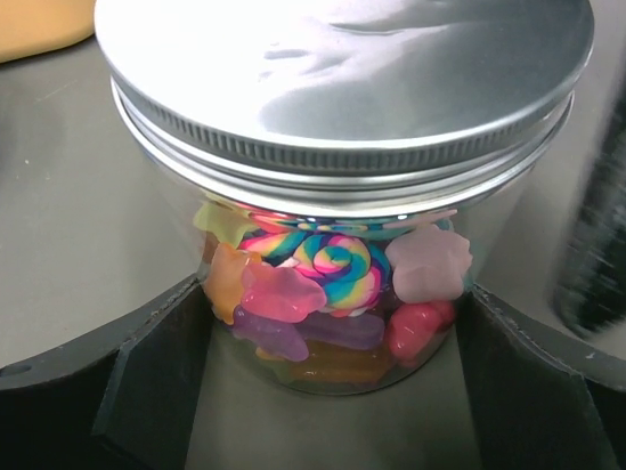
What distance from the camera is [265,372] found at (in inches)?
5.07

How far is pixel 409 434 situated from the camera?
0.123 meters

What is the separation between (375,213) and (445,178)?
0.012 metres

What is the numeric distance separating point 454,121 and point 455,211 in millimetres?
19

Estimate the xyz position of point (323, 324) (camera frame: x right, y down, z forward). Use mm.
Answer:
(2, 20, 100)

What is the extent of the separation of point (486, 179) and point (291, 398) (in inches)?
3.49

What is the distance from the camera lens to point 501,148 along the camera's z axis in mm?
66

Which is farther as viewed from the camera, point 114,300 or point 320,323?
point 114,300

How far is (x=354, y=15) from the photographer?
2.97 inches

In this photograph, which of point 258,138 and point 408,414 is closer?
point 258,138

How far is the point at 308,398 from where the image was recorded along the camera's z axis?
0.425 ft

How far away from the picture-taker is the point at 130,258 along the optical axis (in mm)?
161

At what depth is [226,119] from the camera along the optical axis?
63 mm

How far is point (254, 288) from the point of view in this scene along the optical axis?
3.75 inches

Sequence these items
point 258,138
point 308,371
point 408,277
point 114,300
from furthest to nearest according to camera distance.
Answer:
point 114,300, point 308,371, point 408,277, point 258,138

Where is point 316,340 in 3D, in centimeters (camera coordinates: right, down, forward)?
(0.1, 2.5, 10.6)

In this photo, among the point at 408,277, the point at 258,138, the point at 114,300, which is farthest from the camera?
the point at 114,300

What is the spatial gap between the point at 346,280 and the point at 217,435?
4.1 cm

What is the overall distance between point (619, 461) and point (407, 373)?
0.086 metres

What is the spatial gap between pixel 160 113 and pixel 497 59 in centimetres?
5.3

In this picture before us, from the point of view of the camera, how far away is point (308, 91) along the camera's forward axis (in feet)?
0.214

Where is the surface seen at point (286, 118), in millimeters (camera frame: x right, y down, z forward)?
(-4, -17, 63)

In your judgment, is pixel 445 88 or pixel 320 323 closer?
pixel 445 88
